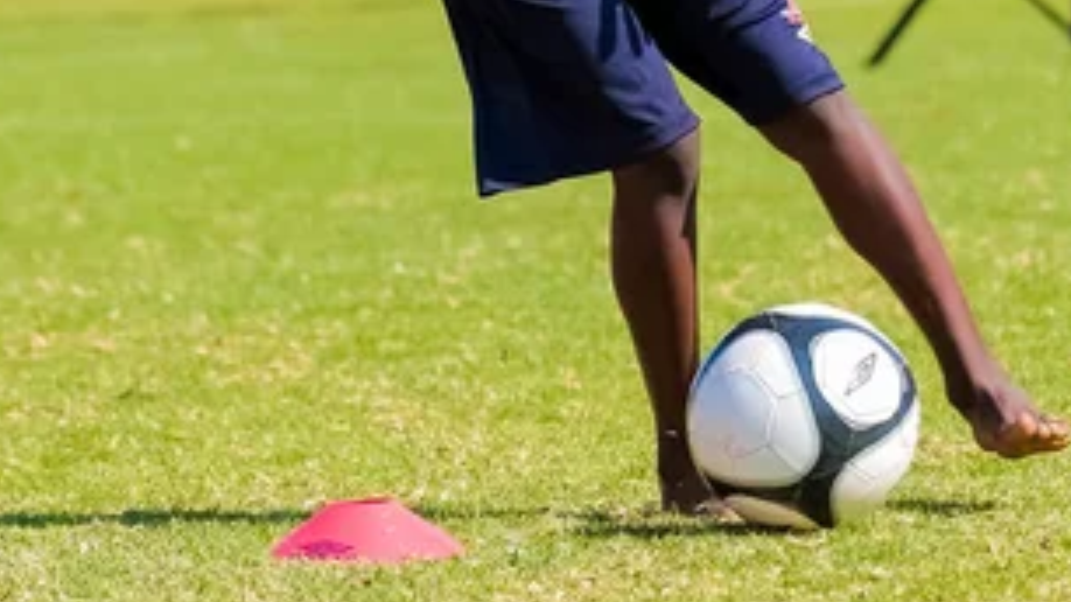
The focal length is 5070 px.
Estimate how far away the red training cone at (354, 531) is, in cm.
712.9
